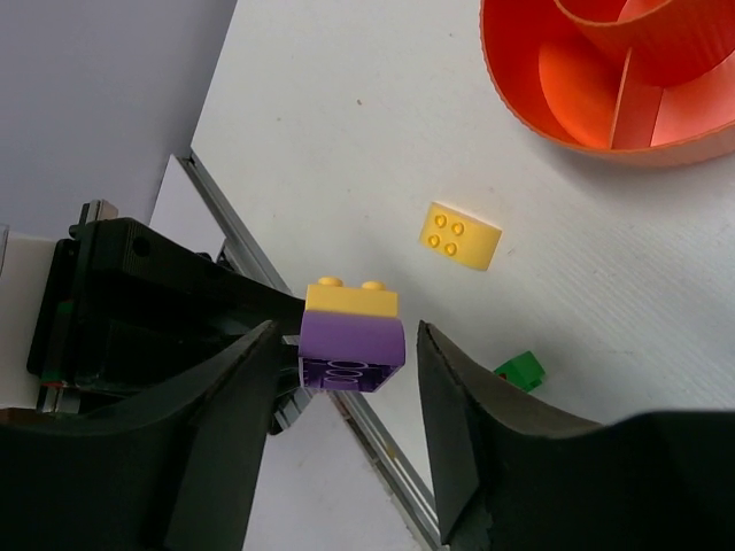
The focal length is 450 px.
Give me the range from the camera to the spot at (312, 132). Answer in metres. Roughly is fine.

0.46 m.

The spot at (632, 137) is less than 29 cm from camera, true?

Yes.

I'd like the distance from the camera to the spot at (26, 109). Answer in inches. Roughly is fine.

21 in.

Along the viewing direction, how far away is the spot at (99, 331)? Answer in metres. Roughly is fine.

0.15 m.

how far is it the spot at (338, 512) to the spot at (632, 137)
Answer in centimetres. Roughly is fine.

43 cm.

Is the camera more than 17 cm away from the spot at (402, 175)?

Yes.

